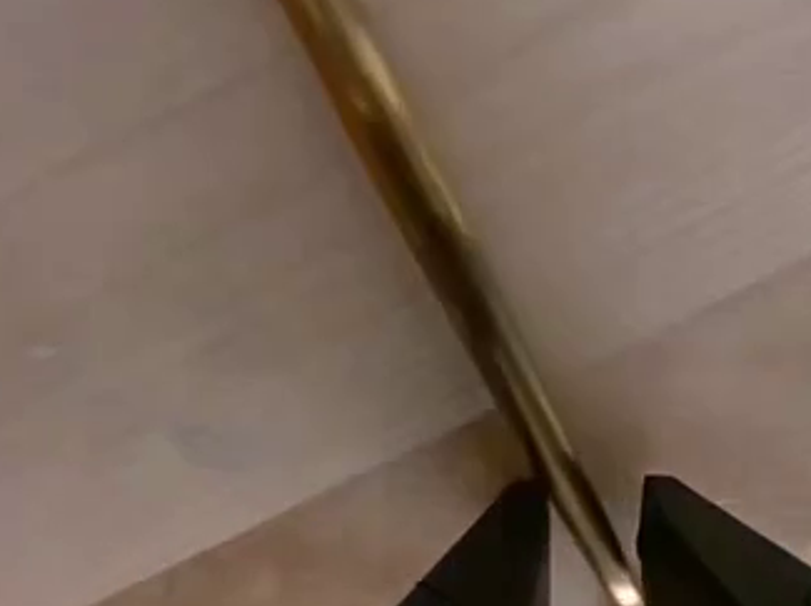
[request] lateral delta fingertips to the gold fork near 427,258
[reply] 19mm left
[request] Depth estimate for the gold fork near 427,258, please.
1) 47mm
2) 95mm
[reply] 2)
